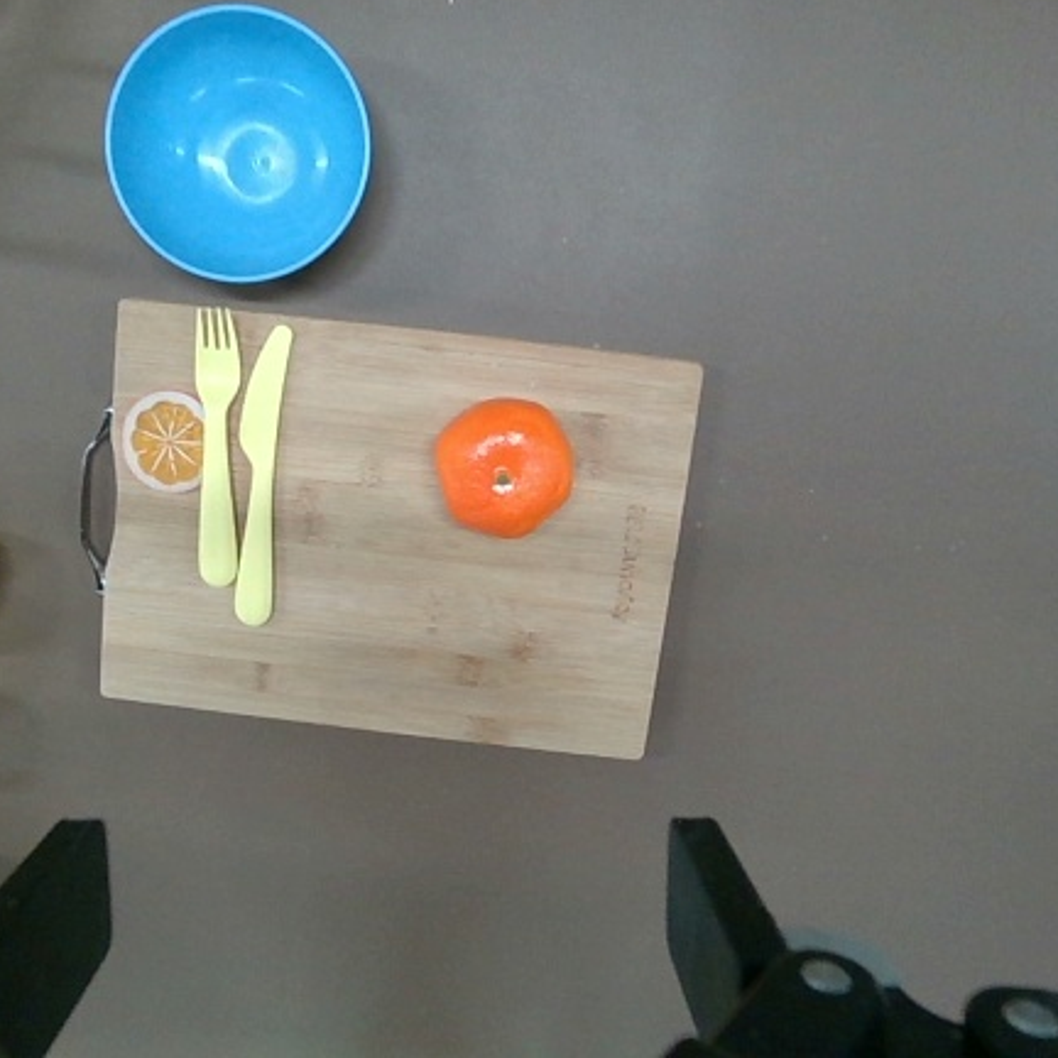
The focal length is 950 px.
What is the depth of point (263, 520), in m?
0.543
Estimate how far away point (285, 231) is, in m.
0.508
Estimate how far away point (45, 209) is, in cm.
53.2
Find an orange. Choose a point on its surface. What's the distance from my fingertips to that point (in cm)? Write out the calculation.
Where the fingertips would meet: pixel (391, 839), depth ≈ 16.4 cm
Orange: pixel (505, 456), depth ≈ 47.9 cm
Ahead = object depth − fingertip depth = 47.9 − 16.4 = 31.5 cm
Right of the fingertips ≈ 3.8 cm
Down from the fingertips ≈ -7.4 cm
Distance = √(ahead² + right² + down²) = √(31.5² + 3.8² + (-7.4)²) = 32.6 cm
